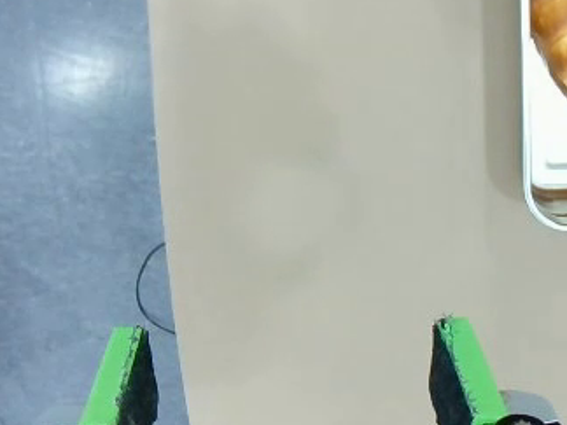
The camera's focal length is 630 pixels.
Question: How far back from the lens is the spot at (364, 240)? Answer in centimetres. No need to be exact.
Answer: Approximately 42 cm.

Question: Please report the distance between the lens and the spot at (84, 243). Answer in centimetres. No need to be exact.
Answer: The depth is 149 cm.

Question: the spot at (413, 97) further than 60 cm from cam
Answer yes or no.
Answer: No

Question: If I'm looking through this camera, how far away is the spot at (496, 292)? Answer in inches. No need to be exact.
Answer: 17 in, roughly.

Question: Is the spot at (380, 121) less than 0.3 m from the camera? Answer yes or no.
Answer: No

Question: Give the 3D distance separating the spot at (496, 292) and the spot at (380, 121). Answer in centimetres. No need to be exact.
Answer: Close to 14 cm.

